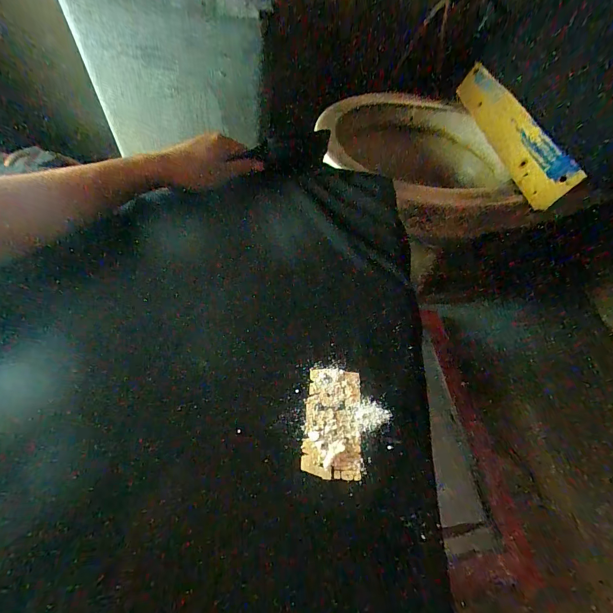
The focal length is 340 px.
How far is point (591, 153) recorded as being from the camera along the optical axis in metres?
0.477

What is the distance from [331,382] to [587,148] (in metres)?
0.521

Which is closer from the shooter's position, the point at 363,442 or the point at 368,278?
the point at 363,442

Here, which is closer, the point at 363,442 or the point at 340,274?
the point at 363,442

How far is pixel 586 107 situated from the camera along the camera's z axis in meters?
0.482

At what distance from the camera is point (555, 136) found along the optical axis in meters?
0.520

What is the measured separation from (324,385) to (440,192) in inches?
16.62

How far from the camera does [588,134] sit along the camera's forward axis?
0.479 meters

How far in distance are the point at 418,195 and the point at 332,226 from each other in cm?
14.7

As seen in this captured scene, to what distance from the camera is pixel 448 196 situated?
21.31 inches

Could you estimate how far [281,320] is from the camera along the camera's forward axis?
23.79 inches

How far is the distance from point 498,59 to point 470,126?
0.116 metres

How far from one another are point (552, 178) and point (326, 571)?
24.71 inches

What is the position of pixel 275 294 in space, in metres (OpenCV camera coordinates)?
(-0.054, -0.020, 0.588)

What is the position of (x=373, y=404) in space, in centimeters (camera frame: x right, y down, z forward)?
(5.0, 7.4, 25.2)

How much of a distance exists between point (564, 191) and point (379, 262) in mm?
287

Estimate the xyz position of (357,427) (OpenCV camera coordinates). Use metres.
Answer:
(0.037, 0.087, 0.243)

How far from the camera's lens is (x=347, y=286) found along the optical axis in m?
0.591

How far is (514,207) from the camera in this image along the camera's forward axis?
21.32 inches

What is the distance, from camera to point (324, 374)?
0.268m
